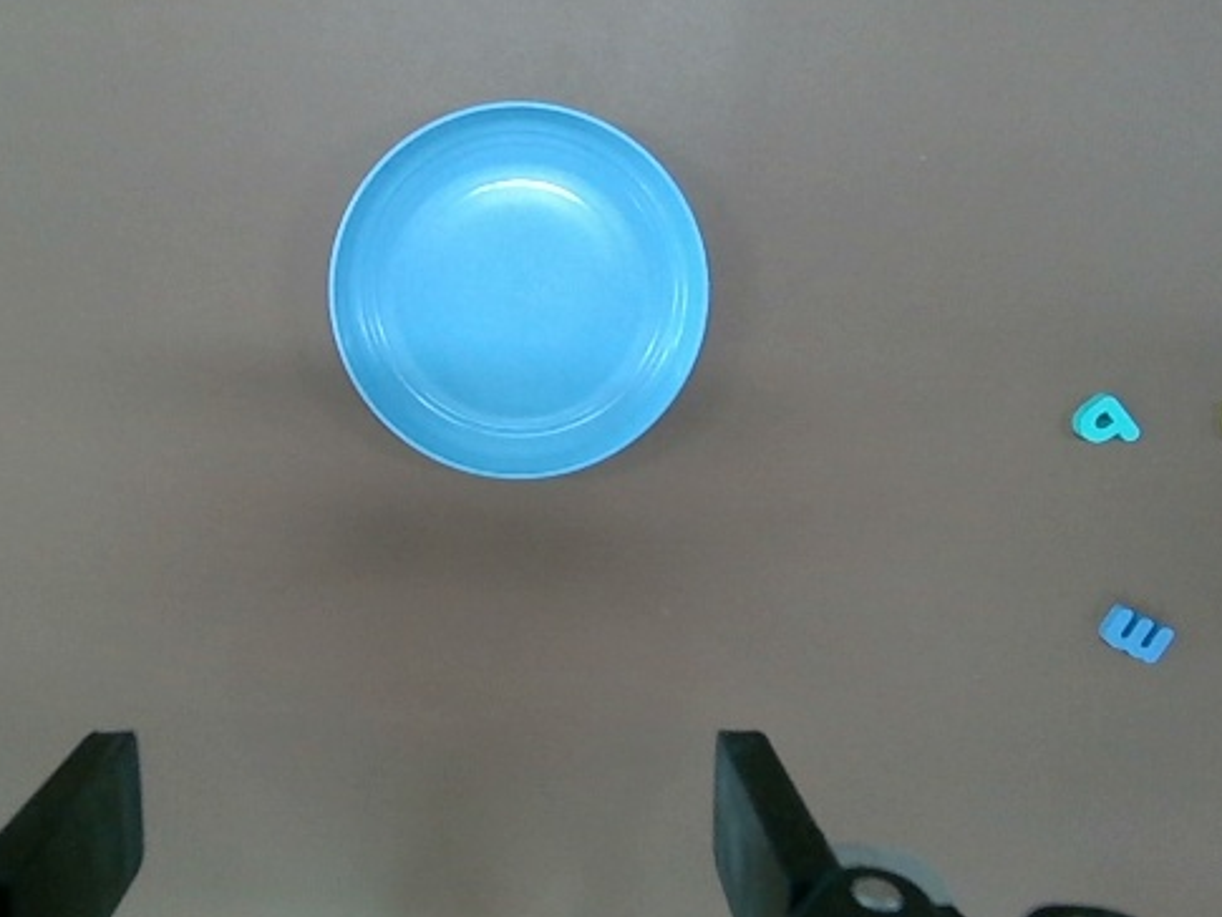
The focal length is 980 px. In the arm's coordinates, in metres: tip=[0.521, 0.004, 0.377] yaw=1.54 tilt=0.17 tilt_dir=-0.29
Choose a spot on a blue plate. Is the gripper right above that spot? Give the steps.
Blue plate: pixel (520, 260)
Where the gripper would land: (500, 325)
Gap right in the image ~ 0.011 m
Gap up in the image ~ 0.035 m
Image right, in the arm's axes = (cos(yaw), sin(yaw)) = (cos(1.54), sin(1.54)) = (0.031, 1.000)
Image up, in the arm's axes = (-sin(yaw), cos(yaw)) = (-1.000, 0.031)
Move = gap right * image right + gap up * image up = 0.011 * (0.031, 1.000) + 0.035 * (-1.000, 0.031) = (-0.035, 0.012) m
Target = tip + move = (0.521, 0.004) + (-0.035, 0.012) = (0.486, 0.016) m
Distance to move = sqrt((-0.035)**2 + 0.012**2) = 0.037 m
Lined up (within 0.02 m)? 0.037 >= 0.02, so no
